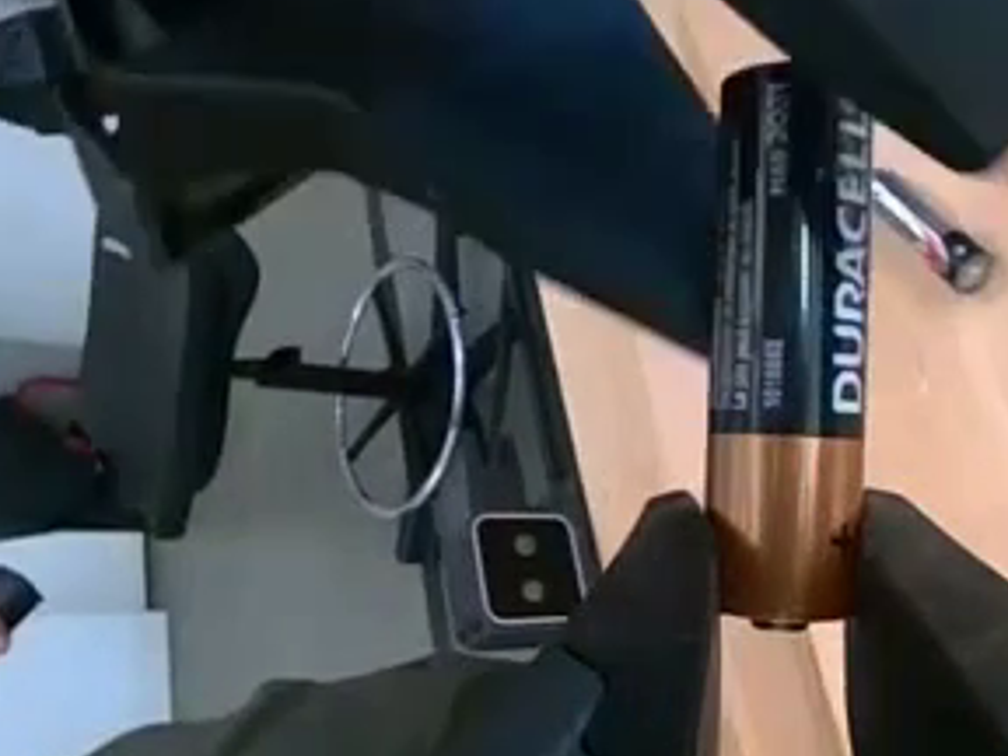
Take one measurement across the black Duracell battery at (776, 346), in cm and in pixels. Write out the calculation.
Real size ≈ 1.3 cm
Edges: (716, 344), (867, 349)
Apparent size = √((867 - 716)² + (349 - 344)²) = 151 px
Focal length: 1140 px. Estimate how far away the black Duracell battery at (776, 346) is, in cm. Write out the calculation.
Depth = focal length · real size / apparent size = 1140 · 1.3 / 151 = 9.8 cm
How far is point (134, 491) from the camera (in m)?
1.621
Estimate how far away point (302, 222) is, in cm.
281.4
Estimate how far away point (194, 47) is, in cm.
12.0
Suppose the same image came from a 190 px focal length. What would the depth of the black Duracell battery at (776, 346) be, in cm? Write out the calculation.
Depth = focal length · real size / apparent size = 190 · 1.3 / 151 = 1.6 cm
